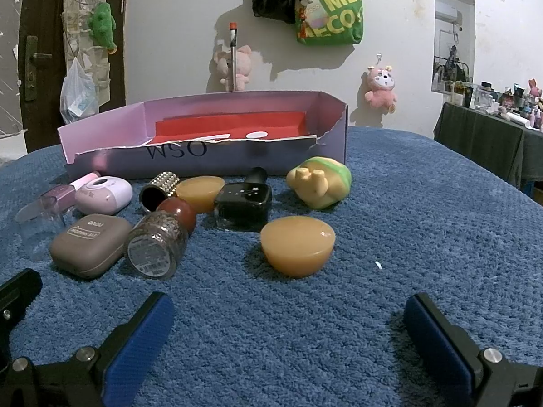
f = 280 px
Compute the depth of the black bottle near <241, 204> in camera coordinates. I need it in cm. Number only. -> 16.5
Compute the depth of the glitter jar near <155, 243> in camera coordinates. I need it in cm. Number only. -> 12.2
Compute the depth of the box near <95, 151> in camera coordinates. I need it in cm. Number only. -> 22.2
Compute the depth of the yellow-green toy near <322, 181> in camera coordinates. I need it in cm. Number only. -> 18.0
With the gripper opened to 7 centimeters, will the yellow-green toy near <322, 181> fit between the fingers? Yes or no? -> Yes
